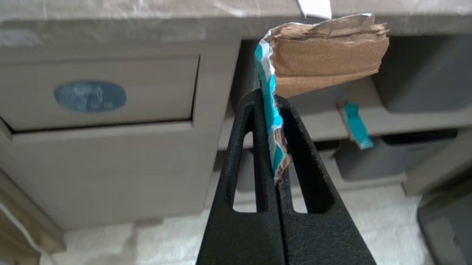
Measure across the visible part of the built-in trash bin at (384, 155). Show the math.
Actual size ~ 31.6 cm
Edges: (337, 163), (441, 147)
Apparent size = sqrt((441 - 337)**2 + (163 - 147)**2) = 105 px
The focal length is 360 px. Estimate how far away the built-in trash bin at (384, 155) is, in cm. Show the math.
Depth = focal length * actual size / apparent size = 360 * 31.6 / 105 = 108.3 cm
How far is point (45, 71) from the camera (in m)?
0.47
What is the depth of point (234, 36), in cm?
42.2
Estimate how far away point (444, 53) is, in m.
0.70
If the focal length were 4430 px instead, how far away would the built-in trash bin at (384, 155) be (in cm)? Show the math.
Depth = focal length * actual size / apparent size = 4430 * 31.6 / 105 = 1333.2 cm
